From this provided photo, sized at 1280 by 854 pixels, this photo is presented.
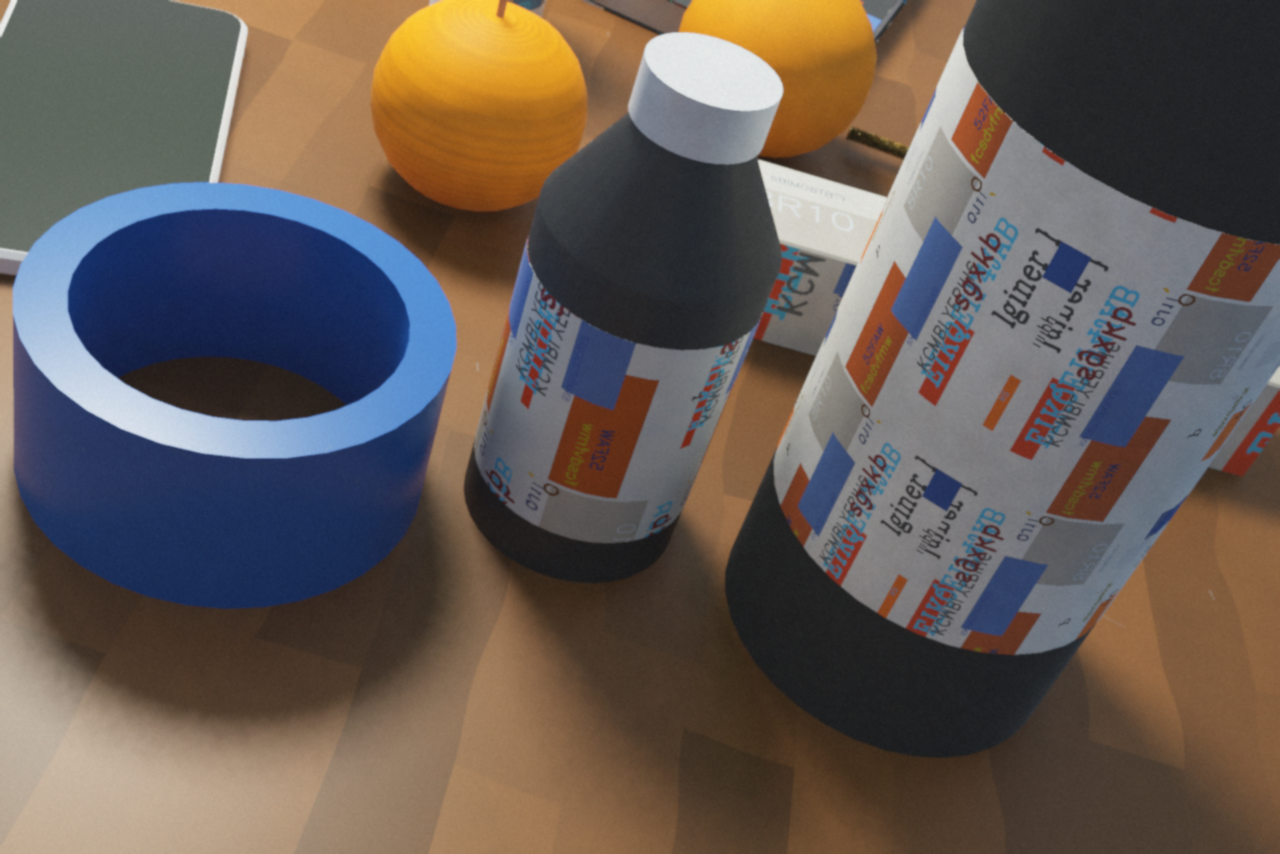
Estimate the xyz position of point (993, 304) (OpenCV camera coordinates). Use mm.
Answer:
(68, -23, 288)

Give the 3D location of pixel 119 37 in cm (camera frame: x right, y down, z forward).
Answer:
(-16.8, -12.6, 48.7)

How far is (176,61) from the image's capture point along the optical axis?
485mm

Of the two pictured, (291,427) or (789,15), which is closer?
(291,427)

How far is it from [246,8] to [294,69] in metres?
0.041

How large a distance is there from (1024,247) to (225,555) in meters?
0.180

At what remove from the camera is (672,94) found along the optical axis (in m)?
0.303

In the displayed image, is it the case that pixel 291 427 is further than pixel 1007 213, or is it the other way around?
pixel 291 427

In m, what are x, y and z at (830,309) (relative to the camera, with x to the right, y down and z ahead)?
(0.058, -0.036, 0.461)

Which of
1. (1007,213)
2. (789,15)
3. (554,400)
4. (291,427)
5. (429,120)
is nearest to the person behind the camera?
(1007,213)

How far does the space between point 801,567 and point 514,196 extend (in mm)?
170

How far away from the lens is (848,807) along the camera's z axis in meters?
0.346

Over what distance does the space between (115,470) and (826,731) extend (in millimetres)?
173

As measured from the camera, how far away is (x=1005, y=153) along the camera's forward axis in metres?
0.276

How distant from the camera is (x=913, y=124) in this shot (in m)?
0.610

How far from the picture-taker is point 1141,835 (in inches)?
14.31

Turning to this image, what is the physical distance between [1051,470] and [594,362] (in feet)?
0.327

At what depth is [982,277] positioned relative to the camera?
0.943 feet

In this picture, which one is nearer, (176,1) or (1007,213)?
(1007,213)

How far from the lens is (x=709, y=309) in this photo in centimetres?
32.2

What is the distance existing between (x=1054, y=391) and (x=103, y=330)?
0.741ft

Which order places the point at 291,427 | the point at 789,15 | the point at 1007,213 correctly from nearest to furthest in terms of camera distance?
the point at 1007,213 < the point at 291,427 < the point at 789,15

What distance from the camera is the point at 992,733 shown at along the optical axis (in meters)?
0.365
